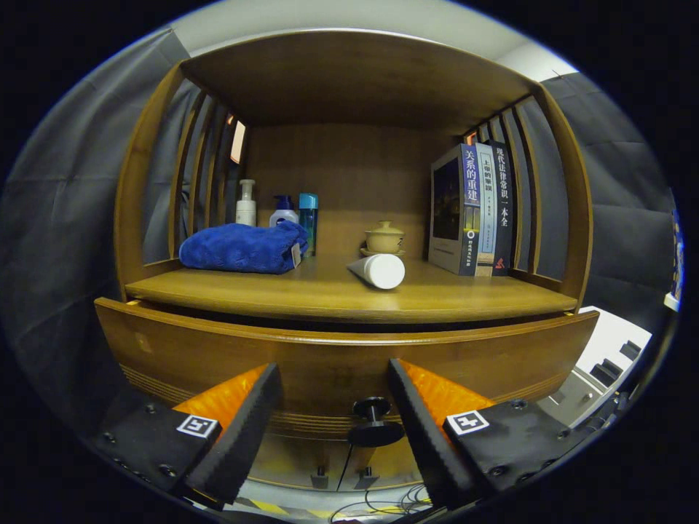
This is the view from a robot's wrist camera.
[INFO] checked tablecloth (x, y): Not in this picture
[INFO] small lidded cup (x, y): 384,237
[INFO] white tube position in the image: 379,270
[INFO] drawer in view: Yes
